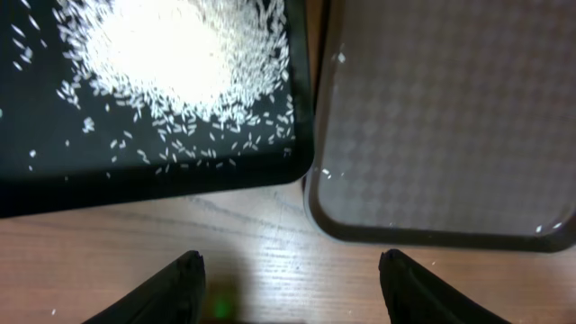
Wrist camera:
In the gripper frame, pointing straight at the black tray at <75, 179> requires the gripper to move down.
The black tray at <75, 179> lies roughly 23 cm from the fingertips.
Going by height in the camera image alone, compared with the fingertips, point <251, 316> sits lower.
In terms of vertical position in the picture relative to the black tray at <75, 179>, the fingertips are further down.
